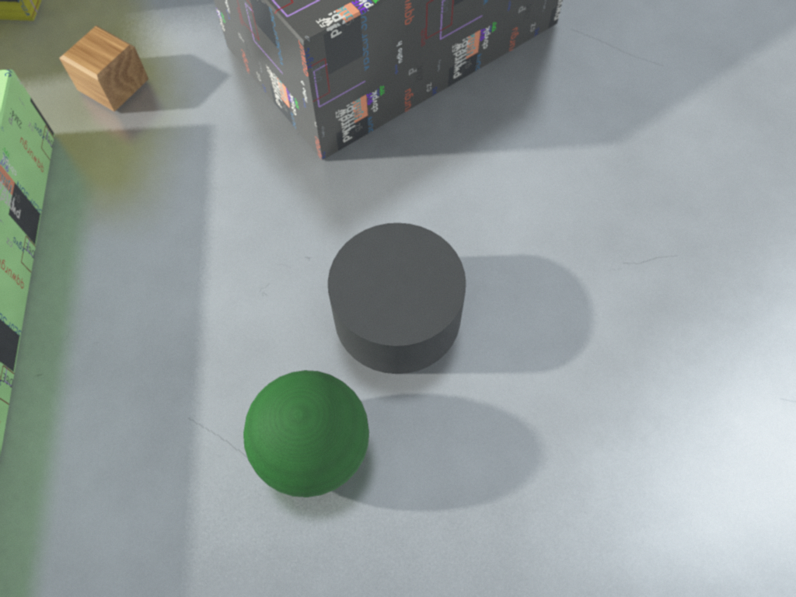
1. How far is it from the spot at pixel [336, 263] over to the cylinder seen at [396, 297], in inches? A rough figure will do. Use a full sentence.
The cylinder seen at [396, 297] lies at a distance from the spot at pixel [336, 263] of about 1 in.
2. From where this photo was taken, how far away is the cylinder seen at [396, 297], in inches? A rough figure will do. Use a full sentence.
As far as I can tell, the cylinder seen at [396, 297] is 10 in from the camera.
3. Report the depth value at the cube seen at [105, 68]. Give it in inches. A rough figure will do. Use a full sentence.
The photo places the cube seen at [105, 68] at a depth of 12 in.
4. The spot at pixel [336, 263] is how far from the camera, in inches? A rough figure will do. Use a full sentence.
Measured from the camera, the spot at pixel [336, 263] is 10 in away.
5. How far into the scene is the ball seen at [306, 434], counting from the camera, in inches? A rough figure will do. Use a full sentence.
The ball seen at [306, 434] sits 9 in from the camera.
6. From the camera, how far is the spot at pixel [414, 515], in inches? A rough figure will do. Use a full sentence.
The depth at the spot at pixel [414, 515] is 10 in.
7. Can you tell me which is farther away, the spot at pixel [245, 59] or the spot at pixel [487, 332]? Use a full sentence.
Seen from the camera, of the spot at pixel [245, 59] and the spot at pixel [487, 332] the further one is the spot at pixel [245, 59].
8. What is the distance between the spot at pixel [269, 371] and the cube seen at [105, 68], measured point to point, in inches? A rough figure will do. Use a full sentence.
A straight line from the spot at pixel [269, 371] to the cube seen at [105, 68] would be 6 in long.
